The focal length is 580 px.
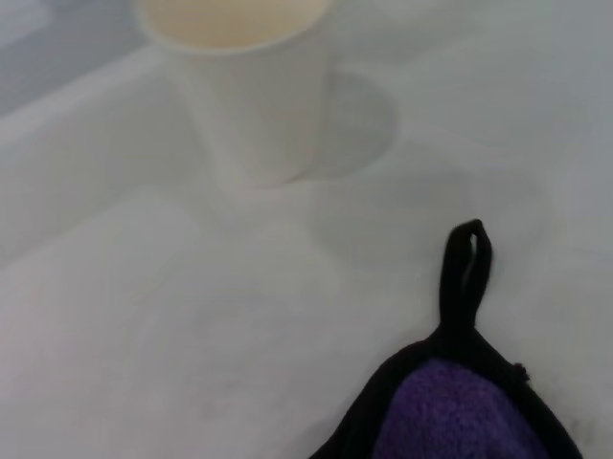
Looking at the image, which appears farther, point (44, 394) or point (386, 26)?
point (386, 26)

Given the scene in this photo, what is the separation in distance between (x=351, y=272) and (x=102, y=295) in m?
0.100

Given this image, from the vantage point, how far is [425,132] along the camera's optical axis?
10.57 inches

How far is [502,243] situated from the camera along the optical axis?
0.768 feet

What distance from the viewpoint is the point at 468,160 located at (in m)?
0.257

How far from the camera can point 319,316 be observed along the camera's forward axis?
0.222 m

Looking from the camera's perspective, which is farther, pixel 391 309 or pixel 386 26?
pixel 386 26

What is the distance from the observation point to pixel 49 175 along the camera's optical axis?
0.271m

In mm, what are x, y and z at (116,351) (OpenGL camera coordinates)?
(-74, -45, -219)

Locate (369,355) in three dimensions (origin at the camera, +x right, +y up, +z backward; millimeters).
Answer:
(20, -45, -209)

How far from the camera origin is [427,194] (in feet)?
0.818

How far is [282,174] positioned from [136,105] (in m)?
0.094

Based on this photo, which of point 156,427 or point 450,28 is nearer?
point 156,427

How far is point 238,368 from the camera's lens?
212mm

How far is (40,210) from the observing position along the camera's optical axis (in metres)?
0.260

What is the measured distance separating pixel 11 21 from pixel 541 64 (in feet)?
0.954

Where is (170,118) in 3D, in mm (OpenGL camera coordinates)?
(-70, 56, -287)

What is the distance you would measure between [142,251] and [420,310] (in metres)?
0.117

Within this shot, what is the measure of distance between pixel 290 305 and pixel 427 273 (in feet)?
0.181

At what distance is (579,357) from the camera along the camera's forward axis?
0.203 meters

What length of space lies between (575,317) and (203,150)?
17.3 cm
